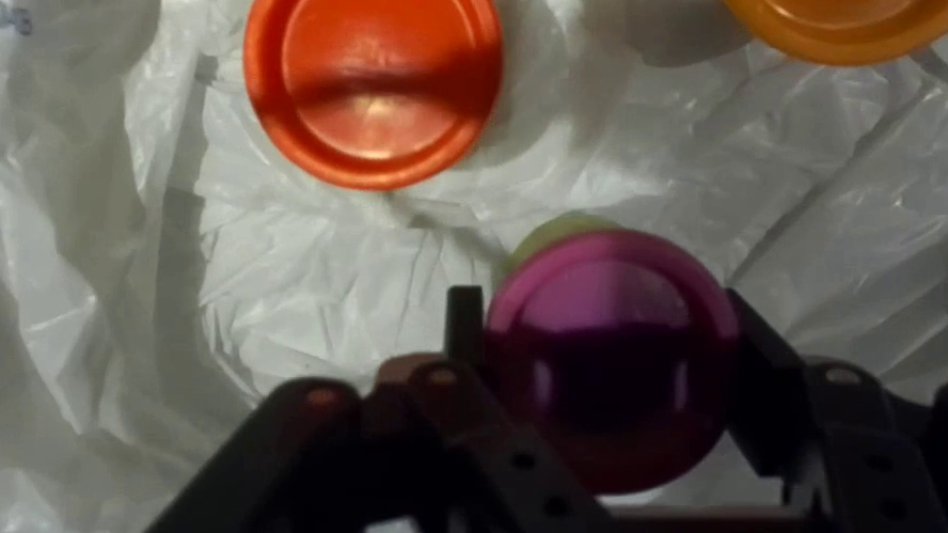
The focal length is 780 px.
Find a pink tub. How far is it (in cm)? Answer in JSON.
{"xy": [614, 362], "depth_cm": 14.8}
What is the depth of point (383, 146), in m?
0.154
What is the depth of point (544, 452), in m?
0.098
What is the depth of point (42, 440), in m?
0.181
